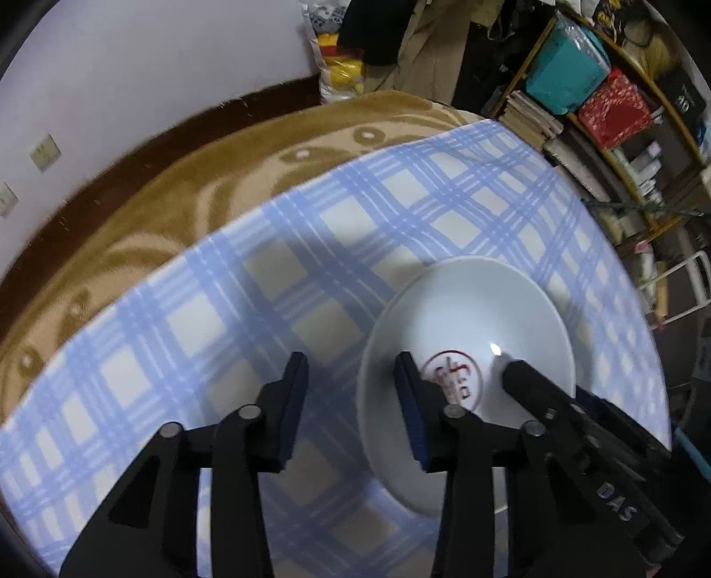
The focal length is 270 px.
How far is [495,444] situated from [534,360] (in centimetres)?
8.0

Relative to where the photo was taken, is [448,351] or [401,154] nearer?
[448,351]

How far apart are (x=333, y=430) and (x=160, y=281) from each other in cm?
12.9

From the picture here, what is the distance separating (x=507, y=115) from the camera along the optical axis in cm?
63.4

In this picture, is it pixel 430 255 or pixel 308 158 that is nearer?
pixel 430 255

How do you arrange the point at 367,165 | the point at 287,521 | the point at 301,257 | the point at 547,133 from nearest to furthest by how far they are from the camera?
1. the point at 287,521
2. the point at 301,257
3. the point at 367,165
4. the point at 547,133

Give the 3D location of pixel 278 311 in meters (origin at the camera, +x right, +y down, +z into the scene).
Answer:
(-0.039, 0.011, 0.142)

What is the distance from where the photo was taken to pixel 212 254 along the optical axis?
0.147 m

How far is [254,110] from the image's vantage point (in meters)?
0.776

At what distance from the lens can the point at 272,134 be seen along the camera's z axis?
275 mm

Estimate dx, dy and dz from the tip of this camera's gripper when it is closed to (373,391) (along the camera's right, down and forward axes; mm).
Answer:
(8, 1, -39)

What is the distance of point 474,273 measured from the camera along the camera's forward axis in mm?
115

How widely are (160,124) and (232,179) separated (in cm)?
77.1

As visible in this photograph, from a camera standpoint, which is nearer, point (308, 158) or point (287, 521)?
point (287, 521)

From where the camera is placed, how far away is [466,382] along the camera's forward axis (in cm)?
13.5

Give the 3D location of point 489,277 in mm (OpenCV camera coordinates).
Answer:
(64, -6, 117)

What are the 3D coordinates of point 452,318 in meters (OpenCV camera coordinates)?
(0.050, 0.014, 0.130)

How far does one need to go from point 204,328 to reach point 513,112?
94.8 cm

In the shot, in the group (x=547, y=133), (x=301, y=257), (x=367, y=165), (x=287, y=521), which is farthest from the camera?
(x=547, y=133)

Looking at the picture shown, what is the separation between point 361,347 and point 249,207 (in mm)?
113

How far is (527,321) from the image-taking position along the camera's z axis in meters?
0.120

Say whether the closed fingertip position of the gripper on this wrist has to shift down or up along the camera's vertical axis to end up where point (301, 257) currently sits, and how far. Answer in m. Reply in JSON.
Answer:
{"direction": "up", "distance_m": 0.054}

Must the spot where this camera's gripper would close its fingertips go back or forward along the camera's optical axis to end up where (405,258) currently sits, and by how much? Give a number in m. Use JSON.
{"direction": "forward", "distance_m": 0.035}

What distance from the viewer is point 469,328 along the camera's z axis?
0.135 meters

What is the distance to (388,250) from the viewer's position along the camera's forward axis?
0.166 meters

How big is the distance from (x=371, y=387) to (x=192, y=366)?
0.309ft

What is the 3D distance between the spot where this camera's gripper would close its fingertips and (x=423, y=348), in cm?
3.6
